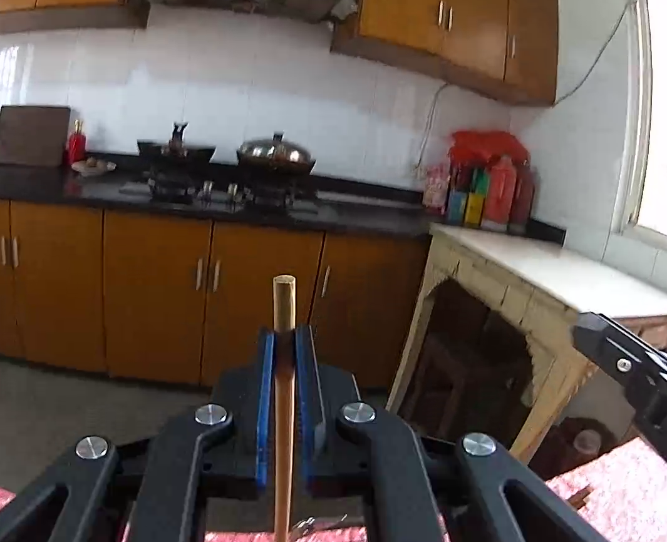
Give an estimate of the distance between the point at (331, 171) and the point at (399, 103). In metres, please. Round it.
0.5 meters.
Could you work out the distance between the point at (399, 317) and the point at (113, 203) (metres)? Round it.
1.1 meters.
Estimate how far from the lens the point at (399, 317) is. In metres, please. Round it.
1.5 meters.
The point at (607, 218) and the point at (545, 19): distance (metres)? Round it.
1.0 meters.
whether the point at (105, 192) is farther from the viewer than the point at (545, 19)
No.
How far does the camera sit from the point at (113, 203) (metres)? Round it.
1.1 meters.
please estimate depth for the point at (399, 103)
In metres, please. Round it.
1.7 meters.
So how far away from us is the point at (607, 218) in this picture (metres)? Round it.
1.3 meters.
